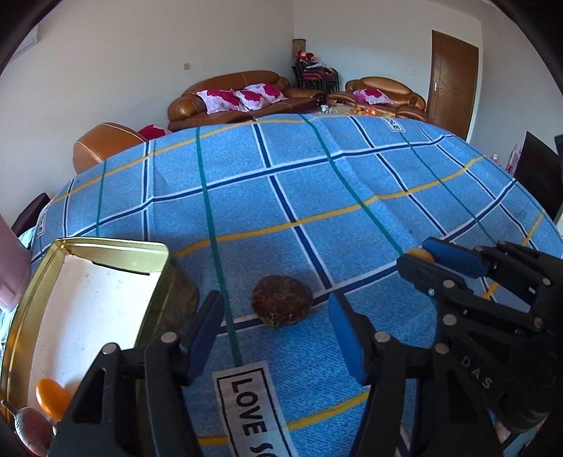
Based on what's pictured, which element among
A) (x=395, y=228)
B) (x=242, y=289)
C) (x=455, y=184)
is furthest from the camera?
(x=455, y=184)

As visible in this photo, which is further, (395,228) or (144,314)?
(395,228)

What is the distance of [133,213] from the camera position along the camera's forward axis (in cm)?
21.2

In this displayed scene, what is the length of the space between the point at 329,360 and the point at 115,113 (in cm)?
256.5

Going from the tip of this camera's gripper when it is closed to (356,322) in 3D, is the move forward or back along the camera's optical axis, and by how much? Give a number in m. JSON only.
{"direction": "back", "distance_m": 0.046}

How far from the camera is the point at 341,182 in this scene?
0.235m

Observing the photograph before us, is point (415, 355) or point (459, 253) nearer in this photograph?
point (415, 355)

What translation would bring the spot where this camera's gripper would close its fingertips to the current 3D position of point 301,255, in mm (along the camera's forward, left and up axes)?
(47, -22, 22)

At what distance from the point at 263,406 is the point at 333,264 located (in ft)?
0.389

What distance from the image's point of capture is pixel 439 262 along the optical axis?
0.408 feet

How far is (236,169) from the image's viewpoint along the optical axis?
0.235 metres

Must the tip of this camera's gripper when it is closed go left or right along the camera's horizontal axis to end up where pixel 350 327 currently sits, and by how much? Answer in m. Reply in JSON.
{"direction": "right", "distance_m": 0.032}

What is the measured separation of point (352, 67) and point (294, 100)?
1.612 metres

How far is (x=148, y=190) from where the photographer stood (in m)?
0.223

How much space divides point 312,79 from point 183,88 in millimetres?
2113

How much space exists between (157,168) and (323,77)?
3.711 metres

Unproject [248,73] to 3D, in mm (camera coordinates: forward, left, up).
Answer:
(2313, 367, 2312)

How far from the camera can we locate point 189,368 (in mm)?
63

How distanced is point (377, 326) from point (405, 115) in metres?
3.156

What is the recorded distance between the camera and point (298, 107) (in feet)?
7.618

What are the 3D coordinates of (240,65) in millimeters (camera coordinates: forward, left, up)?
(2295, 499, 2504)

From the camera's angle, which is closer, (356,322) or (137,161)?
(356,322)

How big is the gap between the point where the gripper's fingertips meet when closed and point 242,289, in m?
0.038

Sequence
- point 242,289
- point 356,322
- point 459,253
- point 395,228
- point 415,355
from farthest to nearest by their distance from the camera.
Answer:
1. point 395,228
2. point 242,289
3. point 459,253
4. point 356,322
5. point 415,355

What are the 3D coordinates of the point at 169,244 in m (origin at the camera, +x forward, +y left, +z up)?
(0.189, 0.102, -0.004)

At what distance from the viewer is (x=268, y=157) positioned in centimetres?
24.1

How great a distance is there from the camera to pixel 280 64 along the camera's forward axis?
278.1cm
